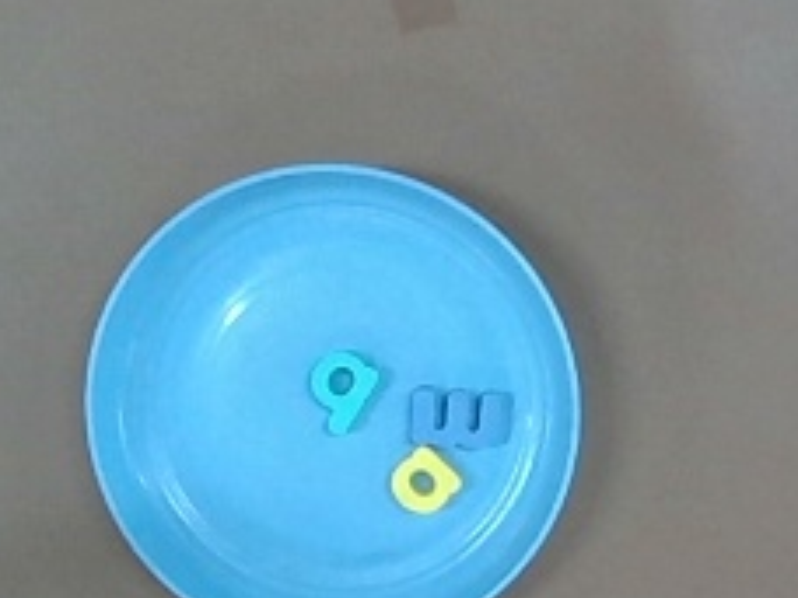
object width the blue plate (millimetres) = 197
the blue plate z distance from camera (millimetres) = 555
